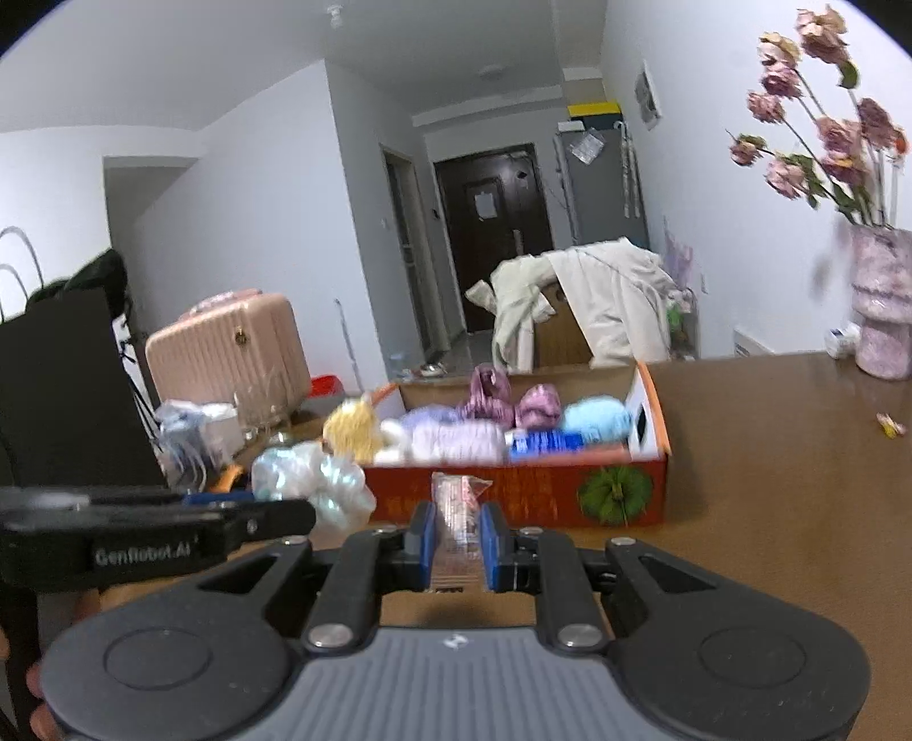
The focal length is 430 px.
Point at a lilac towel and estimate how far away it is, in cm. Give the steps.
Position in the image: (540, 410)
Edges: (516, 406), (561, 406)
Apparent size = 561 - 516 = 45 px
True size ≈ 5.0 cm
Distance = focal length · true size / apparent size = 430 · 5.0 / 45 = 47.8 cm
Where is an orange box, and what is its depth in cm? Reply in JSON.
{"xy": [613, 484], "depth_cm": 29.1}
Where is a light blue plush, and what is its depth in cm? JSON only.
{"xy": [599, 418], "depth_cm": 43.3}
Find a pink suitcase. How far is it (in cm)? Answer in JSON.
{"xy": [235, 343], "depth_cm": 64.6}
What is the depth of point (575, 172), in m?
2.573
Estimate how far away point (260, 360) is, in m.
0.654
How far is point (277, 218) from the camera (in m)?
2.703
